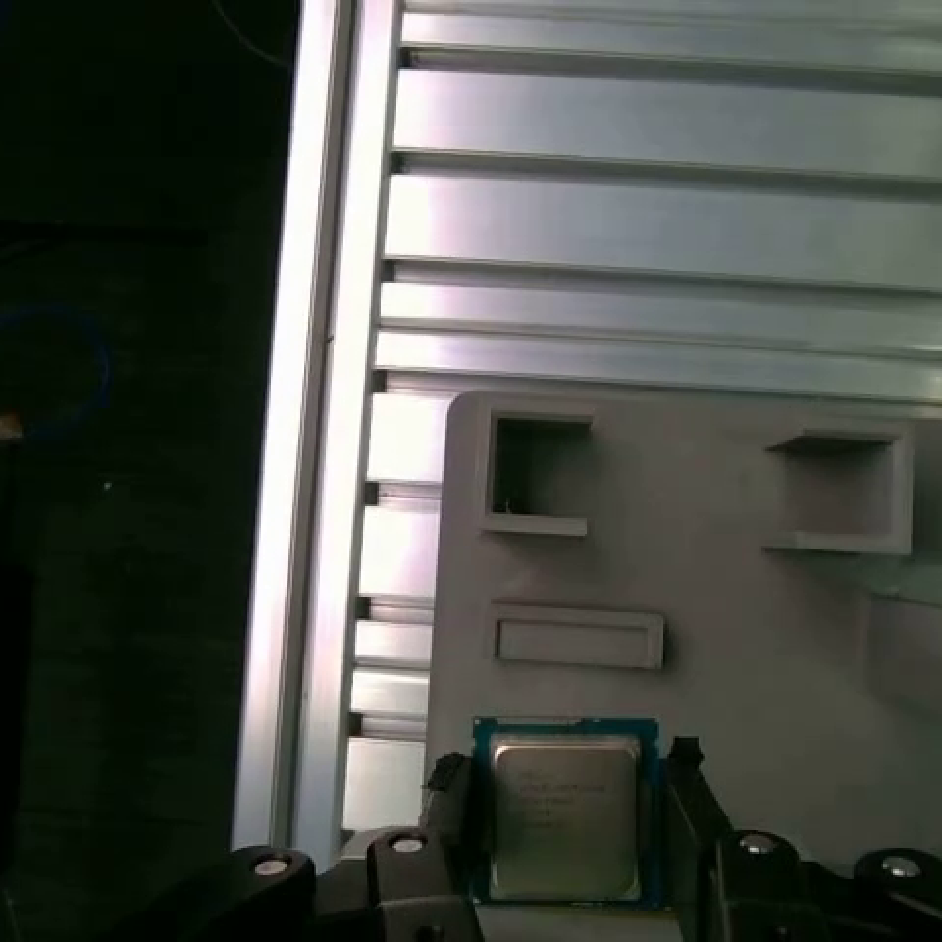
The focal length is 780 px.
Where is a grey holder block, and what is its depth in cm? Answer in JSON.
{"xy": [846, 495], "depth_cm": 25.2}
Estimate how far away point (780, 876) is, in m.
0.103
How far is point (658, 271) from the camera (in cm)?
27.7
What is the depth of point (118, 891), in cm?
109.6
